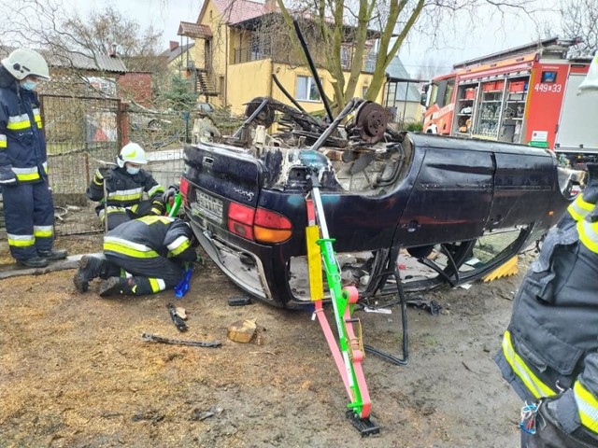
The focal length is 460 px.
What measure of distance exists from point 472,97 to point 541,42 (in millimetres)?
3031

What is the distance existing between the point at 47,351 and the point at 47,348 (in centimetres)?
4

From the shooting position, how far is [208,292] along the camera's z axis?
4.06m

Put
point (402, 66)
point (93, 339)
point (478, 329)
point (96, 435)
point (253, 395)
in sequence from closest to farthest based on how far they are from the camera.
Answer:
point (96, 435) → point (253, 395) → point (93, 339) → point (478, 329) → point (402, 66)

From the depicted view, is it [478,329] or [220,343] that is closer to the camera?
[220,343]

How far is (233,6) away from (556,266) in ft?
32.7

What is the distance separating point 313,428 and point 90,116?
523 cm

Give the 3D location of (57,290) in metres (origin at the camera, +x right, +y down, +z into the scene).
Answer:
(-2.04, 0.56, 3.89)

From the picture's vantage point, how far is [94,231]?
556 cm

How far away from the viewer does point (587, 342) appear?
1.26 meters

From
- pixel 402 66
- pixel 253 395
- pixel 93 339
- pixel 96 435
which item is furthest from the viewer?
pixel 402 66

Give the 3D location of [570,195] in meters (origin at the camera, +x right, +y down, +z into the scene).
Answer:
(2.51, -0.26, 4.26)

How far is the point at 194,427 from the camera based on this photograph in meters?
2.35

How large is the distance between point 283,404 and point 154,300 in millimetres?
1728

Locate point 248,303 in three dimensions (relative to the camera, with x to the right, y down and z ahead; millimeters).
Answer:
(-425, 666, 3842)

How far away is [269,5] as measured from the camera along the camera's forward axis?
9531 mm

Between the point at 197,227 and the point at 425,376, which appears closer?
the point at 425,376

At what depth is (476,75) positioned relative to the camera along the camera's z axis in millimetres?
12953

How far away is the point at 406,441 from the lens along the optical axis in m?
2.37

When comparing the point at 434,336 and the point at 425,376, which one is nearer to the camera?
the point at 425,376

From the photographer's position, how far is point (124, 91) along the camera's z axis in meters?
14.0

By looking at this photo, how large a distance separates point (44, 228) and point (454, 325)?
385 cm

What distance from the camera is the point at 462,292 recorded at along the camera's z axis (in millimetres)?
4488
